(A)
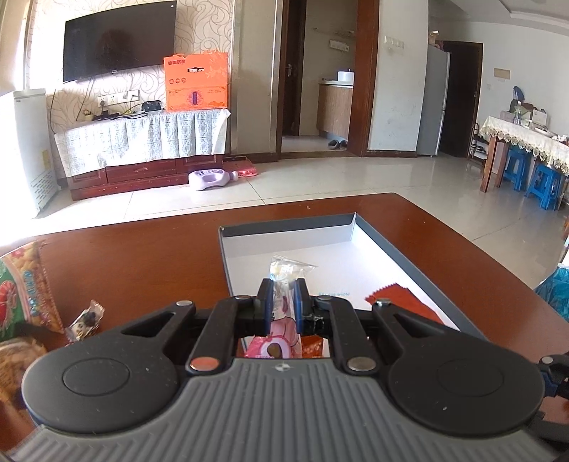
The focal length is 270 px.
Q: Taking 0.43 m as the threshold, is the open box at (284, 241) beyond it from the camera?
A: no
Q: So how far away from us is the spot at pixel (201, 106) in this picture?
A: 1.57 m
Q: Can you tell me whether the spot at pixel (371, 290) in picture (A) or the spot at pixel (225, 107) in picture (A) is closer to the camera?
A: the spot at pixel (371, 290) in picture (A)
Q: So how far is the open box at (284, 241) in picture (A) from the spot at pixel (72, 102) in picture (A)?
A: 2.28 m
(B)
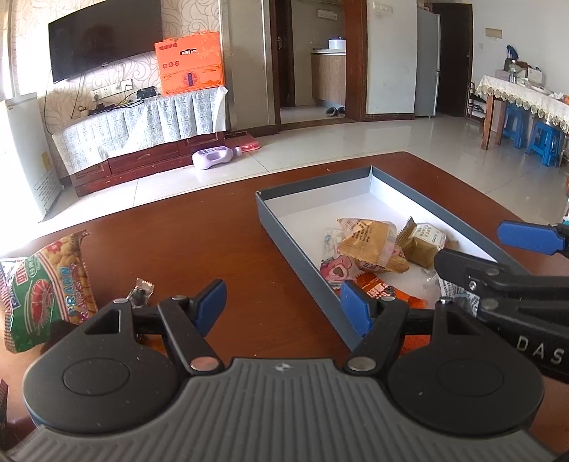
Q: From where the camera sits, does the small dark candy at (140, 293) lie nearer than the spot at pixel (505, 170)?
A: yes
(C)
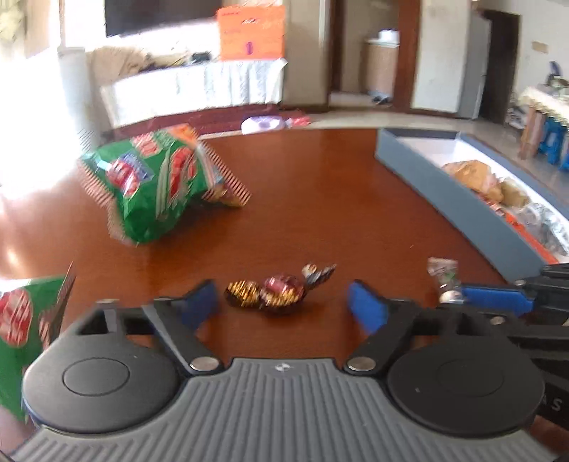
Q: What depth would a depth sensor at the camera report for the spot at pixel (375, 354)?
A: 0.06 m
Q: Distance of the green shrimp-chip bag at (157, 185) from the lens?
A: 0.18 m
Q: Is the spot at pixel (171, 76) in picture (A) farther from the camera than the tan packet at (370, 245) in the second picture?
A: yes
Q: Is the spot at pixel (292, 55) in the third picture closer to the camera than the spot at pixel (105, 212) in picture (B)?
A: no
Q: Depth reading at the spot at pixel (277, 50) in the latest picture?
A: 1.49 m
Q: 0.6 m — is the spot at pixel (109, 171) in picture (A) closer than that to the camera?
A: no
